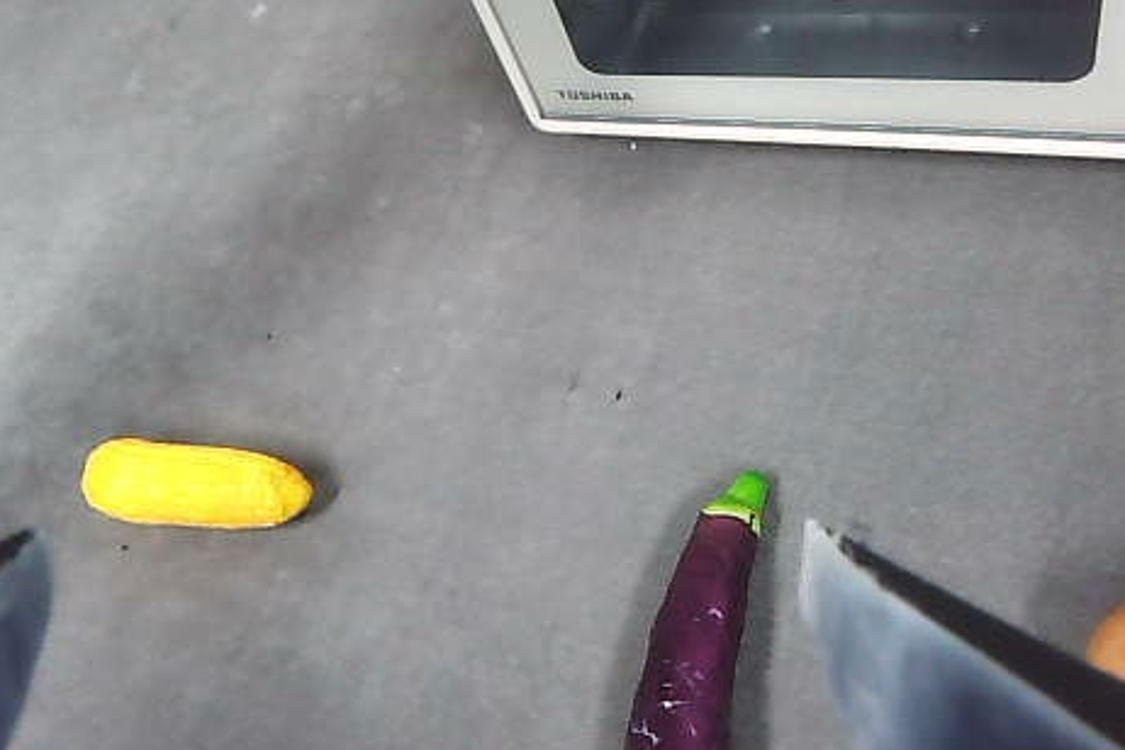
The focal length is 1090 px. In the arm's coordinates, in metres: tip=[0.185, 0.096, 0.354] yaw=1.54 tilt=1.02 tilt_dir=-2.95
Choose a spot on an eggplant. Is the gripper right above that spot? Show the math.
Eggplant: at (692, 700)
Spot straight below the gripper: below the picture
Offset right in the picture ≈ -0.003 m
Offset up in the picture ≈ 0.074 m
Picture right, in the arm's axes = (cos(yaw), sin(yaw)) = (cos(1.54), sin(1.54)) = (0.031, 1.000)
Picture up, in the arm's axes = (-sin(yaw), cos(yaw)) = (-1.000, 0.031)
Move = offset right × picture right + offset up × picture up = -0.003 × (0.031, 1.000) + 0.074 × (-1.000, 0.031) = (-0.074, -0.001) m
Goal = tip + move = (0.185, 0.096) + (-0.074, -0.001) = (0.111, 0.095) m
Length of the move = √((-0.074)² + (-0.001)²) = 0.074 m
Lined up (within 0.02 m)? 0.074 ≥ 0.02, so no
